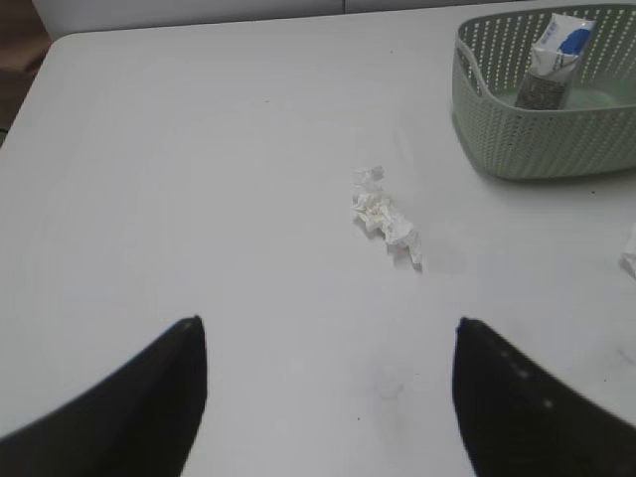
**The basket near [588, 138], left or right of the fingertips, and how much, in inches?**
Estimate: 8.5in right.

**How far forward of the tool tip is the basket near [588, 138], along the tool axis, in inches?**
The basket near [588, 138]: 11.9in.

